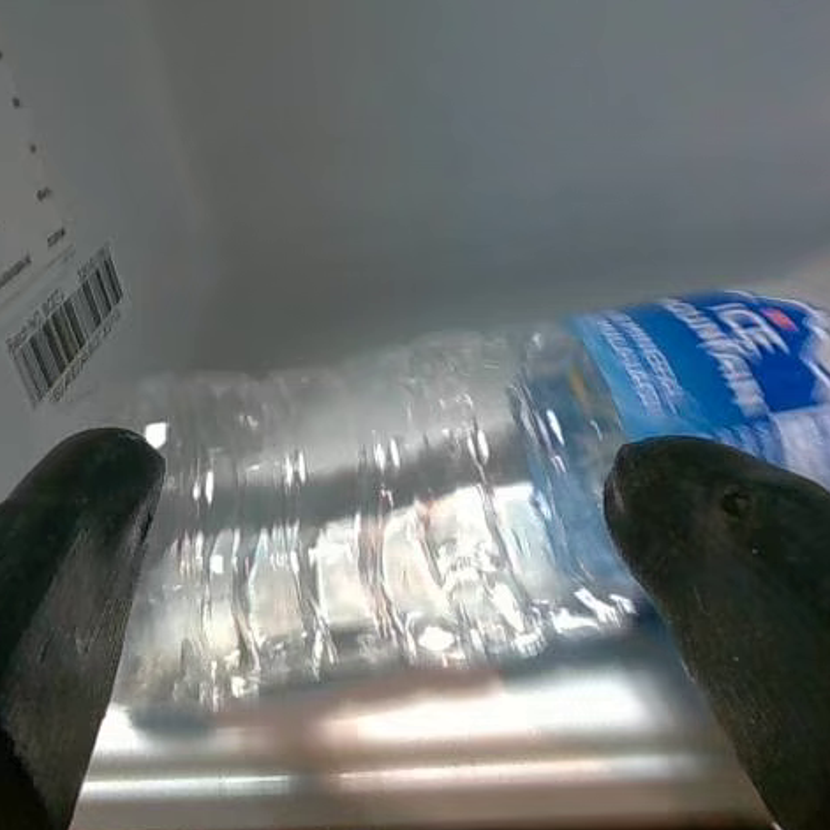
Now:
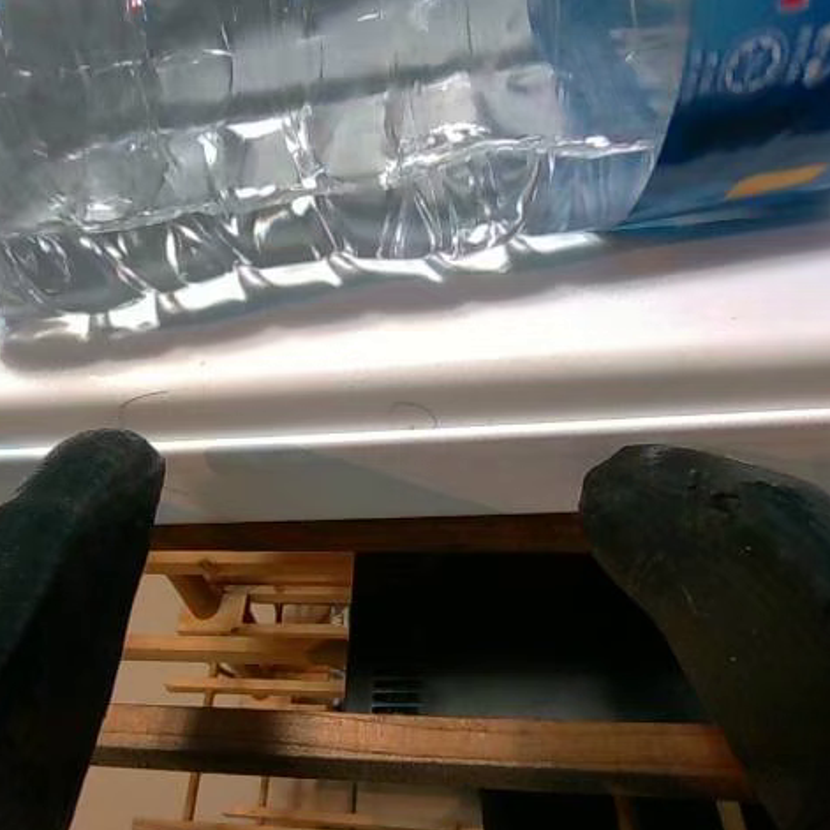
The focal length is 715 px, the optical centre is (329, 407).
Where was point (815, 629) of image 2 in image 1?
on the gripper
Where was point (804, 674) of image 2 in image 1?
on the gripper
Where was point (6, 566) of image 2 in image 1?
on the gripper
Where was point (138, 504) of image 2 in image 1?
on the gripper
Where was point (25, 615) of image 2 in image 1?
on the gripper
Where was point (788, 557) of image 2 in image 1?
on the gripper
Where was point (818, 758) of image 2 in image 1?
on the gripper
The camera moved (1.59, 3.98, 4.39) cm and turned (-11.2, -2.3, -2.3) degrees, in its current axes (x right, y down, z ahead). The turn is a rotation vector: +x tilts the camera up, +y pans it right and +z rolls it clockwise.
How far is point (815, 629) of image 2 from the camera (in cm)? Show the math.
Same point in image 1: it moves with the camera, so can't triangulate
Depth by eye ≈ 6.1 cm
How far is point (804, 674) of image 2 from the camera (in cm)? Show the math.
Same point in image 1: it moves with the camera, so can't triangulate
Depth by eye ≈ 6.3 cm
